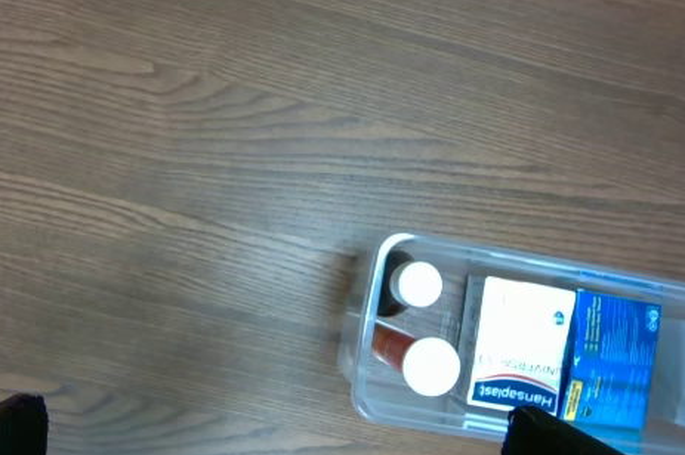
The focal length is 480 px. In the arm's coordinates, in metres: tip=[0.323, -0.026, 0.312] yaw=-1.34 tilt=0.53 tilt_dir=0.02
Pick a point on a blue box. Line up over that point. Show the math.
Blue box: pixel (616, 328)
Where the gripper would land: (226, 313)
Gap right in the picture: about 0.330 m
Gap up in the picture: about -0.009 m
Picture right, in the arm's axes = (cos(yaw), sin(yaw)) = (cos(-1.34), sin(-1.34)) = (0.229, -0.973)
Picture up, in the arm's axes = (-sin(yaw), cos(yaw)) = (0.973, 0.229)
Move = gap right * picture right + gap up * picture up = 0.330 * (0.229, -0.973) + (-0.009) * (0.973, 0.229) = (0.067, -0.323) m
Target = tip + move = (0.323, -0.026) + (0.067, -0.323) = (0.390, -0.349) m
Distance to move = sqrt(0.067^2 + (-0.323)^2) = 0.330 m
Lined up before the move (within 0.02 m)? 0.330 >= 0.02, so no
